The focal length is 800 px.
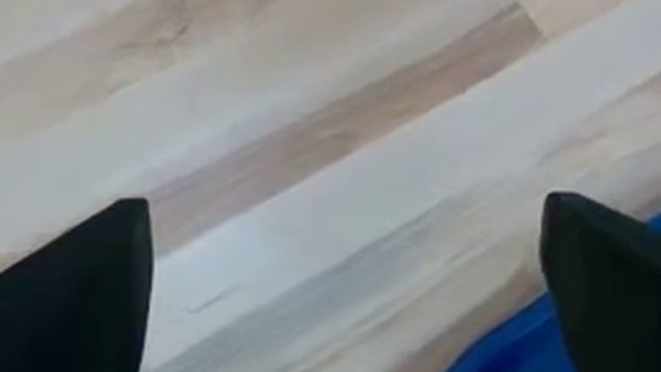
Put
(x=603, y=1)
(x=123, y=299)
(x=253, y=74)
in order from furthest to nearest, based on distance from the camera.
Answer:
(x=603, y=1), (x=253, y=74), (x=123, y=299)

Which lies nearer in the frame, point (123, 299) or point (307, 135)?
point (123, 299)

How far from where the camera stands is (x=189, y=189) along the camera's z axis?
398 millimetres

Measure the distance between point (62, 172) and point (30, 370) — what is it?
344 mm

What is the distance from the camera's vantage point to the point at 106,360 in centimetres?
8.7

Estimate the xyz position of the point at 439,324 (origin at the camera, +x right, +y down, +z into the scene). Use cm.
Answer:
(5.1, 6.5, 39.6)

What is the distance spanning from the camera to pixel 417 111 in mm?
424

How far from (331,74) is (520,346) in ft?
0.54

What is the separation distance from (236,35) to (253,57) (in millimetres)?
16

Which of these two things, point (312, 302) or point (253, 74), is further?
point (253, 74)

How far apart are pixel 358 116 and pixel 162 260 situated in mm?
125

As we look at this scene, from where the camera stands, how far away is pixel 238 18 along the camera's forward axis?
425mm

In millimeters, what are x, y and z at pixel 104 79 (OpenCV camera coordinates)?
(-120, -56, 407)

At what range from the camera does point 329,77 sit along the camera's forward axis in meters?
0.42

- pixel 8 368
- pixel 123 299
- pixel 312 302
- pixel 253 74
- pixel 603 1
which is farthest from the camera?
pixel 603 1

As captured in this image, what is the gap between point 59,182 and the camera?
391mm

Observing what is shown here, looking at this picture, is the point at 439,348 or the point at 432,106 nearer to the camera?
the point at 439,348

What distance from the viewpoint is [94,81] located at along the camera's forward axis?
406mm

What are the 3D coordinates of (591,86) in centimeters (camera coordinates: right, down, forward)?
(14.2, -5.5, 44.0)

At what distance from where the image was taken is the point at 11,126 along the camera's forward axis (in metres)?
0.40

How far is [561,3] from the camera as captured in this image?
0.45 meters

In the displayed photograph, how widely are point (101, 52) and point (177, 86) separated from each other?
0.04 meters
